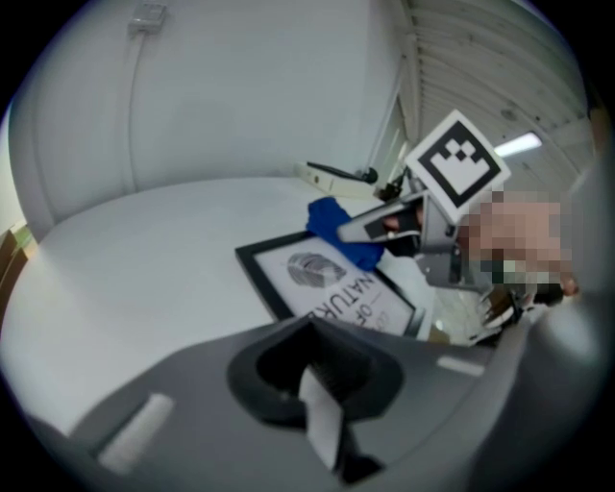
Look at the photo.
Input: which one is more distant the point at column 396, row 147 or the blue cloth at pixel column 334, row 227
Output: point at column 396, row 147
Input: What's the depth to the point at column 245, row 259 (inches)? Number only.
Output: 5.7
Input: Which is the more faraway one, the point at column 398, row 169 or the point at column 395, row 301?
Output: point at column 398, row 169
